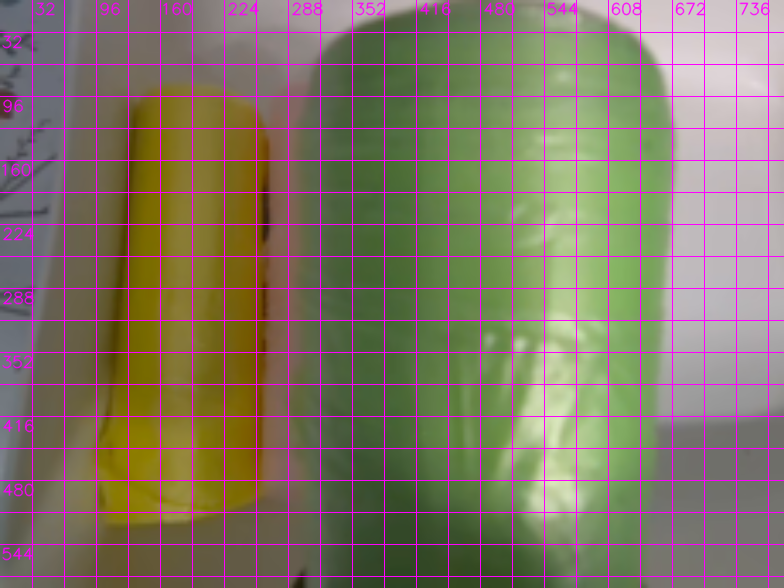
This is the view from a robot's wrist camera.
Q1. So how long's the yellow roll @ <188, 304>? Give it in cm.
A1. around 12.7 cm

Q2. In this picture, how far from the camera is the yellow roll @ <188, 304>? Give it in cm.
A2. around 16.2 cm

